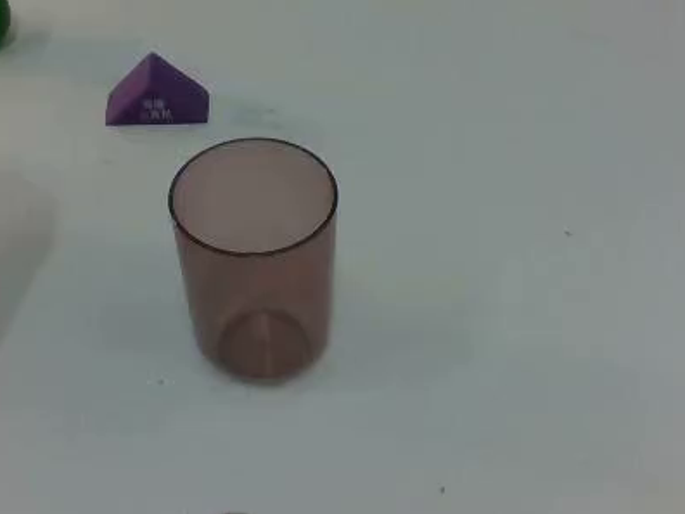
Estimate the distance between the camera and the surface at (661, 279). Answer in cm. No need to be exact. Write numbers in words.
fifty-three centimetres
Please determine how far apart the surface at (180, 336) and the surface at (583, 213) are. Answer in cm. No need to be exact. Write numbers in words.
twenty-two centimetres
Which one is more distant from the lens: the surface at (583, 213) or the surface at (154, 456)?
the surface at (583, 213)
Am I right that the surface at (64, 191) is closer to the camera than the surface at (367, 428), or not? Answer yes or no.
no
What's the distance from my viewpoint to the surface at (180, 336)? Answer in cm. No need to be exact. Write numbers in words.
fifty centimetres
